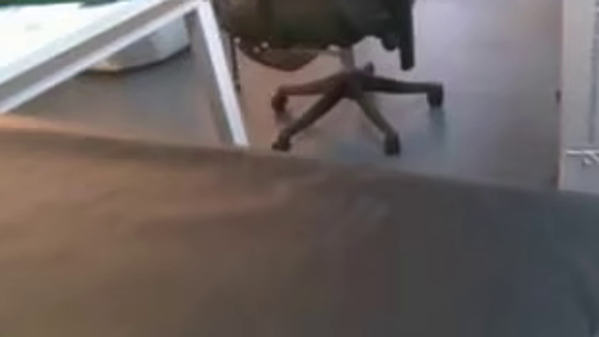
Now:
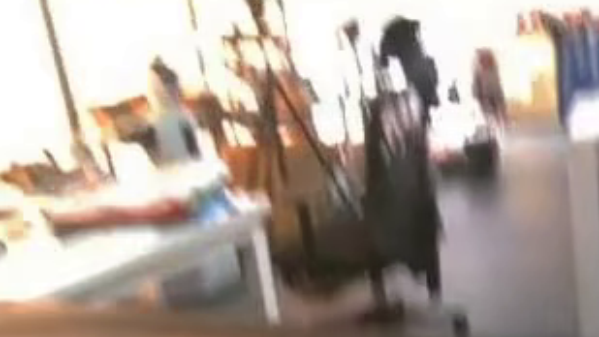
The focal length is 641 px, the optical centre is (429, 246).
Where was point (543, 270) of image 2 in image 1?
[526, 29]
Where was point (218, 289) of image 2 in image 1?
[167, 49]
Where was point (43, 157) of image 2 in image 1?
out of view
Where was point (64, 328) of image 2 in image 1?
out of view
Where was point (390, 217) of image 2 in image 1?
out of view
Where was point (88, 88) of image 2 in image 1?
out of view
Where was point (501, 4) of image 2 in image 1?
out of view
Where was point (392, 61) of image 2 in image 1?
out of view
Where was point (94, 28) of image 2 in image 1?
out of view
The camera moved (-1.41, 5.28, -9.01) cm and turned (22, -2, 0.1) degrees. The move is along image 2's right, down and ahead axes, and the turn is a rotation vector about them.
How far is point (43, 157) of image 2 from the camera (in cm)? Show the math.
Same point in image 1: out of view, so can't triangulate
Estimated depth ≈ 376.4 cm
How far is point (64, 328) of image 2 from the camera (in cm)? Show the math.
Same point in image 1: out of view, so can't triangulate
Estimated depth ≈ 72.3 cm
